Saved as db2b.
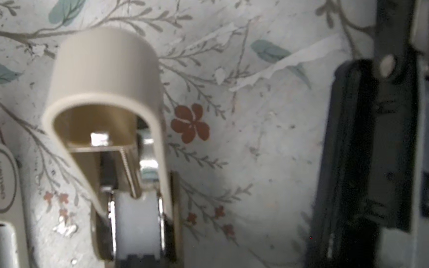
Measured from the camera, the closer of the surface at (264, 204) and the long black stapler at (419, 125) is the long black stapler at (419, 125).
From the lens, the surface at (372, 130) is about 112 millimetres away.
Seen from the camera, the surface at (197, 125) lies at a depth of 124 millimetres.
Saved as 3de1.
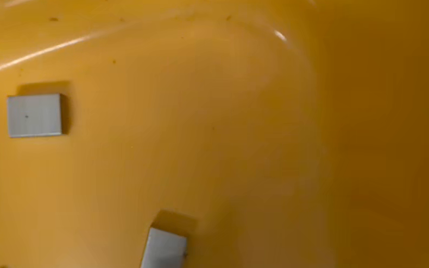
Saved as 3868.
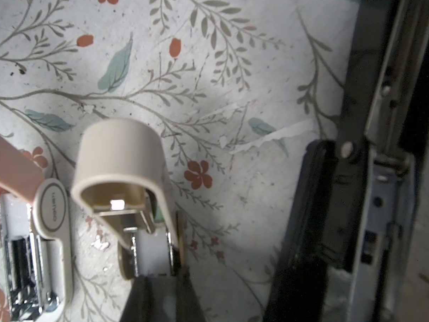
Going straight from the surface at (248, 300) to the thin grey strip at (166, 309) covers 50 millimetres.
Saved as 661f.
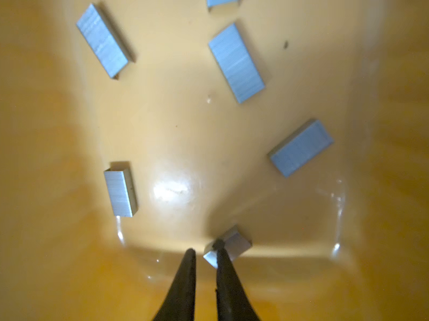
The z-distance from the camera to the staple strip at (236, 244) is 111 millimetres.
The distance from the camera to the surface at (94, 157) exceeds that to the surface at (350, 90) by 22 millimetres.
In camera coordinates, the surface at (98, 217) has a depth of 115 millimetres.
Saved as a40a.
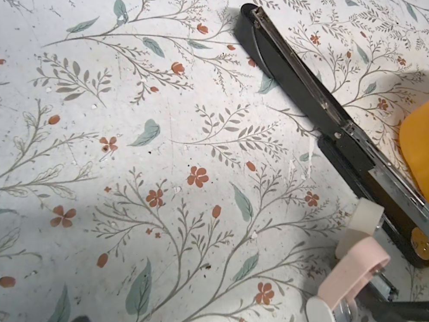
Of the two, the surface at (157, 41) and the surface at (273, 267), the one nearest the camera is the surface at (273, 267).
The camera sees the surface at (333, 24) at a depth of 349 millimetres.
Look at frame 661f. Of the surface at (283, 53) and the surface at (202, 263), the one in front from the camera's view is the surface at (283, 53).
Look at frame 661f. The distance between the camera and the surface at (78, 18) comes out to 85 millimetres.
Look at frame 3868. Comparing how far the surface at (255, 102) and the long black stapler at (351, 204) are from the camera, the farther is the surface at (255, 102).
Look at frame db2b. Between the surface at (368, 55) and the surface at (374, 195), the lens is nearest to the surface at (374, 195).
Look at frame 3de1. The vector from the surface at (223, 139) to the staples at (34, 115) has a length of 61 millimetres.
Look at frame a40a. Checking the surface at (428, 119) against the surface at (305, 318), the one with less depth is the surface at (305, 318).
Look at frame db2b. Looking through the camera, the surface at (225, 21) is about 125 millimetres away.
